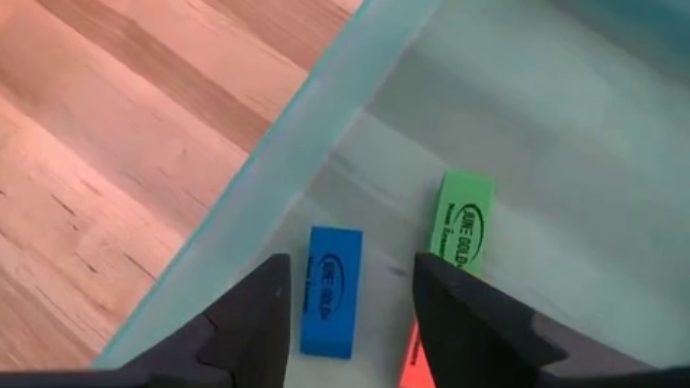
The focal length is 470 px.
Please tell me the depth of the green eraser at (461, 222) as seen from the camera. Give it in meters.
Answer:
0.180
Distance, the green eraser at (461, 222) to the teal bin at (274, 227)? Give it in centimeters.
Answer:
7.4
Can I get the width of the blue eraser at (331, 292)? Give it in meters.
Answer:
0.020
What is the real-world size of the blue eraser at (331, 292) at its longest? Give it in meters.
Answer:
0.049
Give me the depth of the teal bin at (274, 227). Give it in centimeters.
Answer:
19.3
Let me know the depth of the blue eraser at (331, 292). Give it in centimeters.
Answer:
17.9
